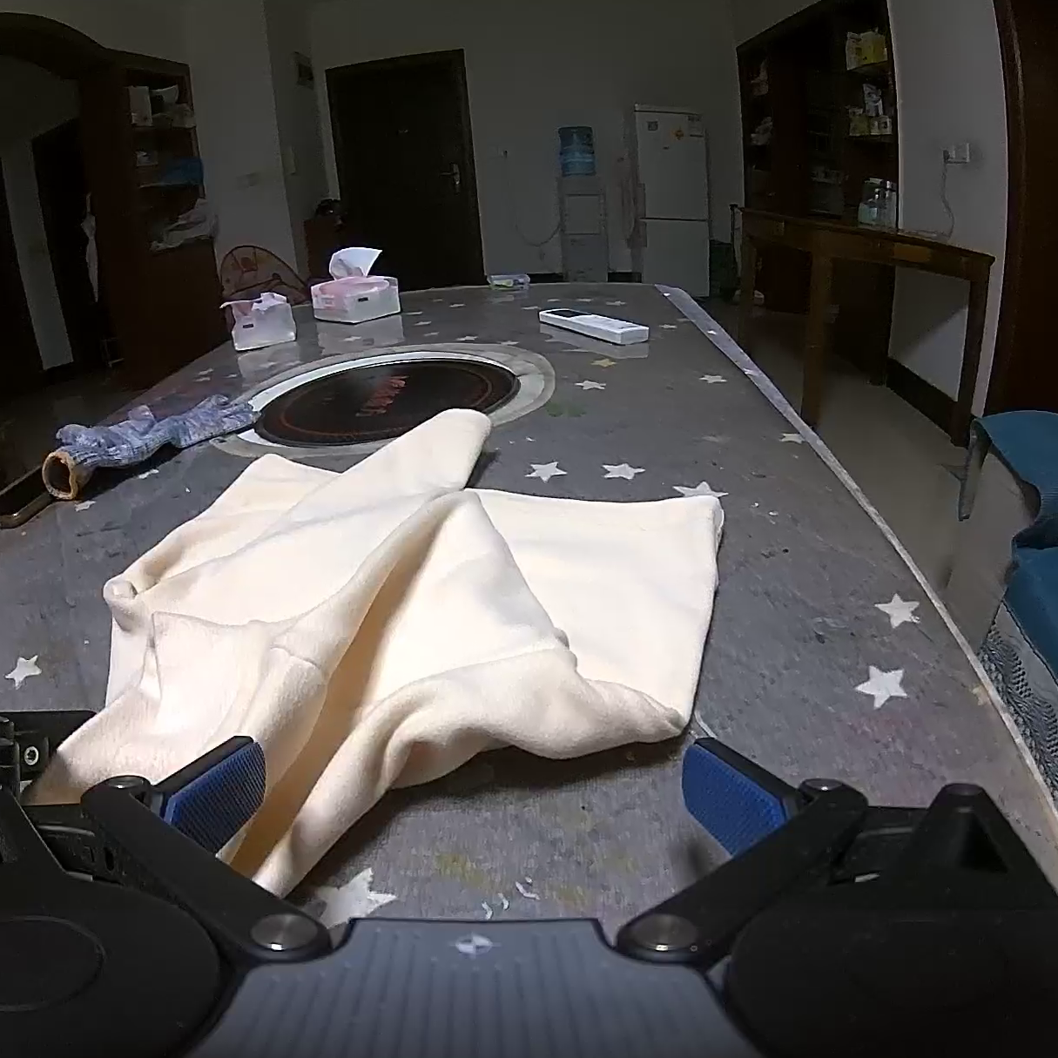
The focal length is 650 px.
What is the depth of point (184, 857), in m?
0.068
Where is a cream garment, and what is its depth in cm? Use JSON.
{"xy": [383, 622], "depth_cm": 21.6}
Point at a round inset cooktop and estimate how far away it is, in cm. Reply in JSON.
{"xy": [374, 401], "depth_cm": 56.3}
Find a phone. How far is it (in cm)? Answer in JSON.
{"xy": [20, 500], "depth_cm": 44.7}
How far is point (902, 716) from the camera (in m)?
0.206
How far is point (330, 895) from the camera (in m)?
0.175
